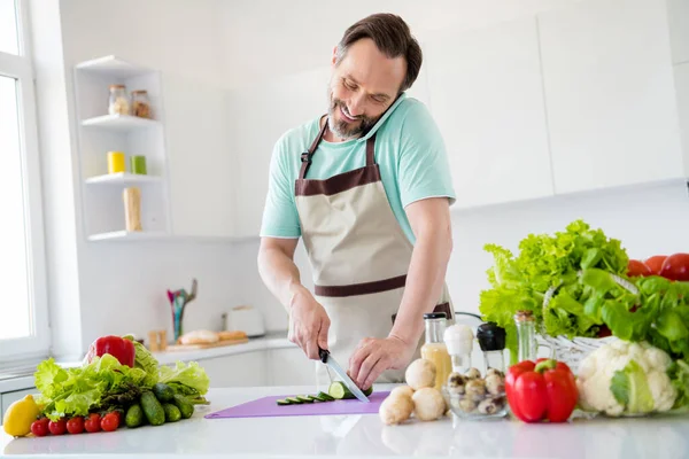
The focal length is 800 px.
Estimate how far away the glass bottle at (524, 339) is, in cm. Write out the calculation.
Edges: (524, 311), (528, 360)
Real size ≈ 8.5 cm
Apparent size = √((528 - 524)² + (360 - 311)²) = 49 px
Depth = focal length · real size / apparent size = 800 · 8.5 / 49 = 138.8 cm
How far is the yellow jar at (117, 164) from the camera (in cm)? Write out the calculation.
Edges: (115, 151), (115, 173)
Real size ≈ 10.8 cm
Apparent size = 173 - 151 = 22 px
Depth = focal length · real size / apparent size = 800 · 10.8 / 22 = 392.7 cm
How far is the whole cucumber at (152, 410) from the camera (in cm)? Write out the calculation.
Edges: (146, 391), (158, 425)
Real size ≈ 7.5 cm
Apparent size = √((158 - 146)² + (425 - 391)²) = 36 px
Depth = focal length · real size / apparent size = 800 · 7.5 / 36 = 166.7 cm
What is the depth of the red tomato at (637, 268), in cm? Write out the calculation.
Edges: (627, 271), (651, 271)
Real size ≈ 4.3 cm
Apparent size = 651 - 627 = 24 px
Depth = focal length · real size / apparent size = 800 · 4.3 / 24 = 143.3 cm
